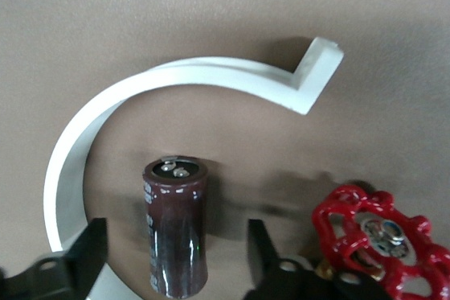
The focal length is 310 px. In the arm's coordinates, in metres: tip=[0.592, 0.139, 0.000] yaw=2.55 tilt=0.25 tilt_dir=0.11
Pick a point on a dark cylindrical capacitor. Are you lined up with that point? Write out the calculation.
Dark cylindrical capacitor: pixel (174, 186)
Spot straight below the gripper: (176, 241)
Gap right in the image ≈ 0.006 m
Gap up in the image ≈ 0.041 m
Image right, in the arm's axes = (cos(yaw), sin(yaw)) = (cos(2.55), sin(2.55)) = (-0.830, 0.558)
Image up, in the arm's axes = (-sin(yaw), cos(yaw)) = (-0.558, -0.830)
Move = gap right * image right + gap up * image up = 0.006 * (-0.830, 0.558) + 0.041 * (-0.558, -0.830) = (-0.028, -0.031) m
Goal = tip + move = (0.592, 0.139) + (-0.028, -0.031) = (0.564, 0.108) m
Distance to move = sqrt((-0.028)^2 + (-0.031)^2) = 0.042 m
Lined up (within 0.02 m)? 0.042 >= 0.02, so no
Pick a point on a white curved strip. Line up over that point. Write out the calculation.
White curved strip: pixel (296, 92)
Spot straight below the gripper: (176, 241)
Gap right in the image ≈ 0.053 m
Gap up in the image ≈ 0.083 m
Image right, in the arm's axes = (cos(yaw), sin(yaw)) = (cos(2.55), sin(2.55)) = (-0.830, 0.558)
Image up, in the arm's axes = (-sin(yaw), cos(yaw)) = (-0.558, -0.830)
Move = gap right * image right + gap up * image up = 0.053 * (-0.830, 0.558) + 0.083 * (-0.558, -0.830) = (-0.090, -0.039) m
Goal = tip + move = (0.592, 0.139) + (-0.090, -0.039) = (0.502, 0.100) m
Distance to move = sqrt((-0.090)^2 + (-0.039)^2) = 0.098 m
Lined up to begin with (within 0.02 m)? 0.098 >= 0.02, so no
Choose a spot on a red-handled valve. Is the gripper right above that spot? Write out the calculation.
Red-handled valve: pixel (385, 244)
Spot straight below the gripper: (176, 241)
Gap right in the image ≈ 0.088 m
Gap up in the image ≈ 0.027 m
Image right, in the arm's axes = (cos(yaw), sin(yaw)) = (cos(2.55), sin(2.55)) = (-0.830, 0.558)
Image up, in the arm's axes = (-sin(yaw), cos(yaw)) = (-0.558, -0.830)
Move = gap right * image right + gap up * image up = 0.088 * (-0.830, 0.558) + 0.027 * (-0.558, -0.830) = (-0.088, 0.027) m
Goal = tip + move = (0.592, 0.139) + (-0.088, 0.027) = (0.504, 0.166) m
Distance to move = sqrt((-0.088)^2 + 0.027^2) = 0.092 m
Lined up (within 0.02 m)? 0.092 >= 0.02, so no
